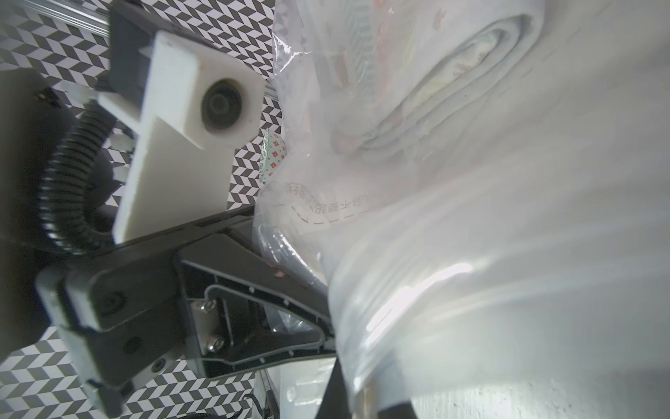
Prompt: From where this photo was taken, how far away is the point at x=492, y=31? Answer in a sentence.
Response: I'd say 119 mm.

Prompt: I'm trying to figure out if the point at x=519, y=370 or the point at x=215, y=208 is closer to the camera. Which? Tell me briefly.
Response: the point at x=519, y=370

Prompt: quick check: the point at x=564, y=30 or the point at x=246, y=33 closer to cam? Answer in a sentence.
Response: The point at x=564, y=30 sits closer.

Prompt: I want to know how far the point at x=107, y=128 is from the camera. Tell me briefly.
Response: Estimated at 100 mm.

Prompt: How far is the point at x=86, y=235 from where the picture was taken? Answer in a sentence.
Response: Its depth is about 93 mm.

